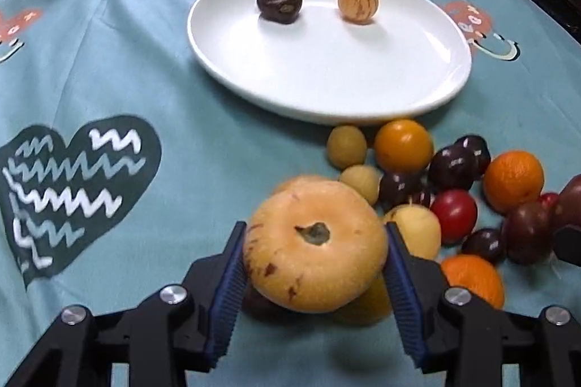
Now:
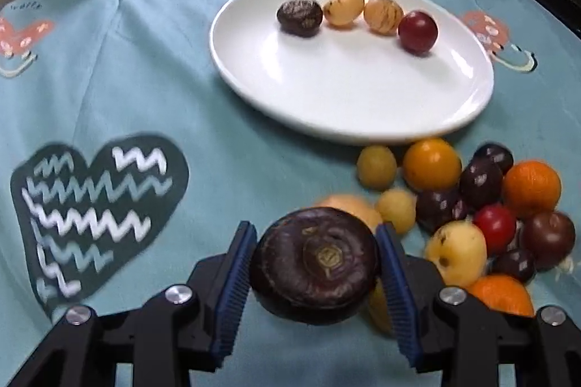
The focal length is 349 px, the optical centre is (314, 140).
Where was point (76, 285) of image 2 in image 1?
[48, 260]
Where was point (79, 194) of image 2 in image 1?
[56, 173]
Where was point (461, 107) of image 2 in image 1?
[436, 89]
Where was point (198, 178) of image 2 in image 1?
[171, 158]
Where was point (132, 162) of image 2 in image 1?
[108, 143]
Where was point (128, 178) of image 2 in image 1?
[103, 158]
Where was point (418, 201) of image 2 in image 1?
[383, 180]
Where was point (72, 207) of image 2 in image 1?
[49, 186]
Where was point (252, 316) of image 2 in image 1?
hidden
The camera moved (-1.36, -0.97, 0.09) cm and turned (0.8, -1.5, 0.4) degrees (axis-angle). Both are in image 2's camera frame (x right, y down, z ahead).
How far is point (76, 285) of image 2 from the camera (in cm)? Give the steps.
Match in image 1: (48, 260)
Lens distortion: too large to triangulate
Estimated depth ≈ 15.5 cm
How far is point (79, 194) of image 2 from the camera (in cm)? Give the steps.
Match in image 1: (56, 173)
Lens distortion: too large to triangulate
Estimated depth ≈ 19.7 cm
